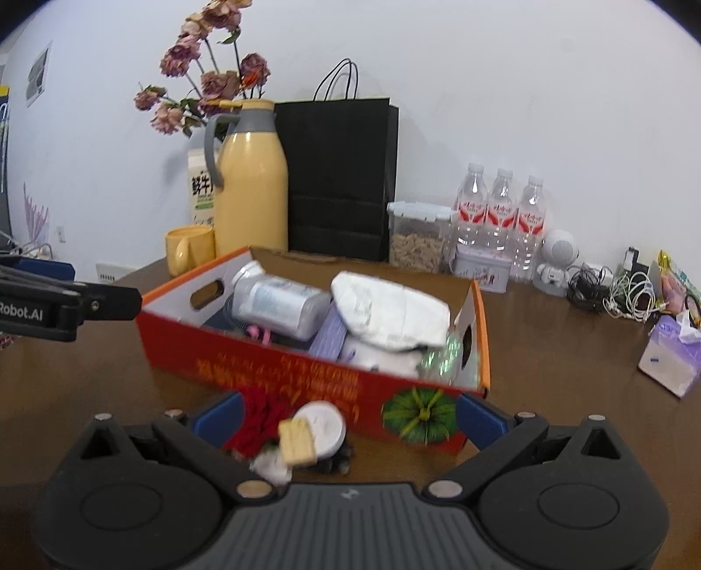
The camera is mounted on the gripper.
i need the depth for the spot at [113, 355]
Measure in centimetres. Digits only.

31.0

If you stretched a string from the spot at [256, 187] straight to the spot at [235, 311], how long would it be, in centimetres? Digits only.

27.9

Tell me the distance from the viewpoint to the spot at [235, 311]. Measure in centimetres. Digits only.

31.3

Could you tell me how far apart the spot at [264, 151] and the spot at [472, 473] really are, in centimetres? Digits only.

54.9

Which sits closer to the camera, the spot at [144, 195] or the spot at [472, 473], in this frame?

spot at [472, 473]

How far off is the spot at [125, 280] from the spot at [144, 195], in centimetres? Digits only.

54.0

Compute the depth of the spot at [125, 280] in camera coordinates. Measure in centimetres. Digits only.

51.0

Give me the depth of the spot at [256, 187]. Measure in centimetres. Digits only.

49.3

